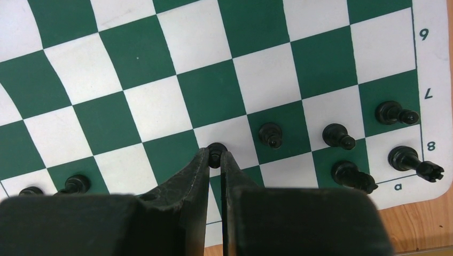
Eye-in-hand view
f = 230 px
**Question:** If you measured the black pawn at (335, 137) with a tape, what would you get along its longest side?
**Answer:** 21 mm

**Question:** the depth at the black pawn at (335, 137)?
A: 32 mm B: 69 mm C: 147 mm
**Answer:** C

